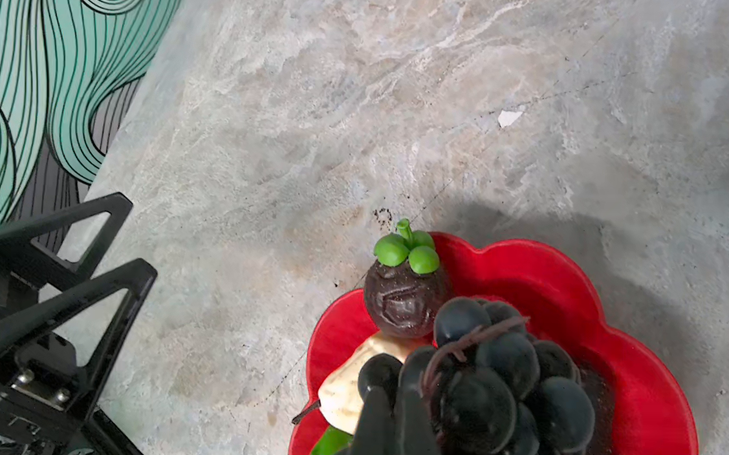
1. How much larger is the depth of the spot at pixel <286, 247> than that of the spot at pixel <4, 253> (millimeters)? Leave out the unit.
149
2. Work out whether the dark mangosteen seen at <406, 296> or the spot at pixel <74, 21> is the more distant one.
spot at pixel <74, 21>
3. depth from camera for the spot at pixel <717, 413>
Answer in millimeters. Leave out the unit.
264
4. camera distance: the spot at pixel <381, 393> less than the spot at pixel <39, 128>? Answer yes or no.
Yes.
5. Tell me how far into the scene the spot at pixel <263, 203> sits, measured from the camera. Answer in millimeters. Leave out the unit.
480
